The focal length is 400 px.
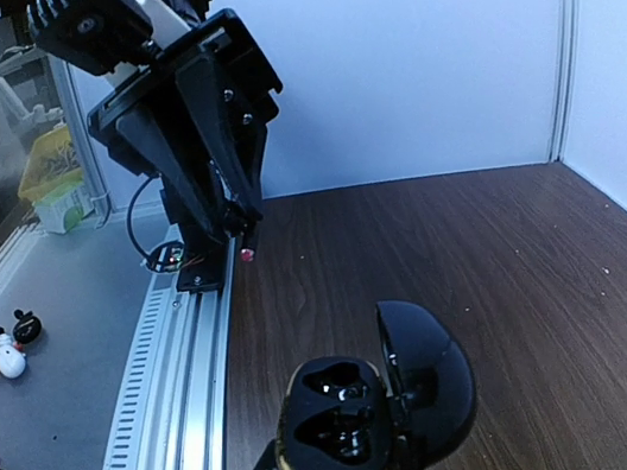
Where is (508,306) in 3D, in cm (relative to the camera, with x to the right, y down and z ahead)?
(23.9, 8.7, 44.8)

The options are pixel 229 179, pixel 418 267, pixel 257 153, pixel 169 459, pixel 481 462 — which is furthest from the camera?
pixel 418 267

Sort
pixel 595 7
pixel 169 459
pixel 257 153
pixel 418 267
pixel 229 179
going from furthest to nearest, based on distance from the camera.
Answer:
pixel 595 7
pixel 418 267
pixel 169 459
pixel 257 153
pixel 229 179

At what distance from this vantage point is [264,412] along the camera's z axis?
37.2cm

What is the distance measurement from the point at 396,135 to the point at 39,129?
3.558 ft

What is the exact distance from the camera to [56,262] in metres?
0.650

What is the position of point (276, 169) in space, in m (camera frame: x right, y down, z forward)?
(-0.073, -0.128, 0.778)

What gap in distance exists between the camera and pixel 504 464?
28.7cm

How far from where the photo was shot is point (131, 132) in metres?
0.173

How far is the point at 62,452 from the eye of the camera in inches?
12.96

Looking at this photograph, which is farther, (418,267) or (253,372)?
(418,267)

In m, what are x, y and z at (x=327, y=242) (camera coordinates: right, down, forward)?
(0.021, 0.012, 0.608)

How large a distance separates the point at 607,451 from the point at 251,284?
1.553 ft

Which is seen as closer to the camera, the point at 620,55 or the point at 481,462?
the point at 481,462

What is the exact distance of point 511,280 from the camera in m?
0.488

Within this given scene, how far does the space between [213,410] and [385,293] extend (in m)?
0.251

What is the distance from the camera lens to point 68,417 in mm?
369

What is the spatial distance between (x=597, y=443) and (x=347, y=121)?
2.149ft

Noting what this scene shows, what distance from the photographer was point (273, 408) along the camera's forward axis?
0.374 m

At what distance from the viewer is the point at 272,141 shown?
74.9 centimetres

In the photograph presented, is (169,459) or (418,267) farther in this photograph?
(418,267)

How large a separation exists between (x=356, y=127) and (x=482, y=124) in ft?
0.894

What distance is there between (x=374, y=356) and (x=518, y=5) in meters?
0.722
